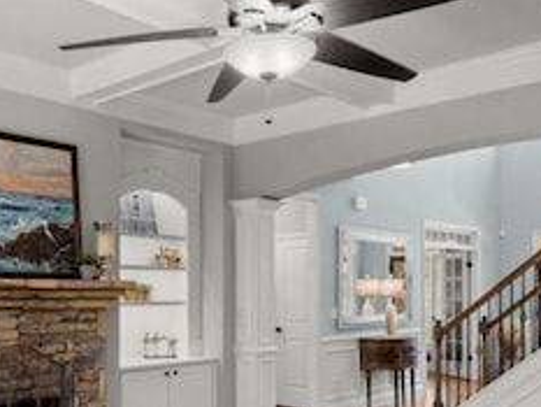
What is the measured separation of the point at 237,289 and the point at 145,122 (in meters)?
1.73

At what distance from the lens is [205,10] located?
377cm

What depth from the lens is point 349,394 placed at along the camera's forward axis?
774cm

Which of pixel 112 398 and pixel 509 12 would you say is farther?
pixel 112 398

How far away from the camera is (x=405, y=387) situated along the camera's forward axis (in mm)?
8501

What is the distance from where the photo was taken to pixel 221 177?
6.10 metres

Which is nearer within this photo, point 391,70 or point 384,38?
point 391,70

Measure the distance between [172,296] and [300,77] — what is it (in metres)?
2.45

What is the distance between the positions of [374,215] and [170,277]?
325cm

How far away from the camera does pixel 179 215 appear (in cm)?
610

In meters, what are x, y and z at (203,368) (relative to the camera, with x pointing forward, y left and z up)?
(5.80, 0.60, -1.45)

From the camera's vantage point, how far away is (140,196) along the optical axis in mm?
5887

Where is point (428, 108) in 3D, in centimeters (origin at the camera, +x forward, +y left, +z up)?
(506, -108, 64)

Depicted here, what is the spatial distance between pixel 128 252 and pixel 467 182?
606 centimetres

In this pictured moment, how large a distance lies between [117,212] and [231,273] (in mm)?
1361

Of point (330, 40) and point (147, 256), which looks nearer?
point (330, 40)

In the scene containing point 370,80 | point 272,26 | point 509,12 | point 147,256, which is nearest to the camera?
point 272,26

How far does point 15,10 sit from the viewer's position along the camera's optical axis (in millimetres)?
3819

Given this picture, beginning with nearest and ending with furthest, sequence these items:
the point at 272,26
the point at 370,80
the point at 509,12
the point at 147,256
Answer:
the point at 272,26 < the point at 509,12 < the point at 370,80 < the point at 147,256

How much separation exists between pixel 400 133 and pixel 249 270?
1840 millimetres

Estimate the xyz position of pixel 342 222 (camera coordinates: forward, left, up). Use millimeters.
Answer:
(7955, -784, -247)

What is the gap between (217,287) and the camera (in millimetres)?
6000

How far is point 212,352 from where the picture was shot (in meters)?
5.93
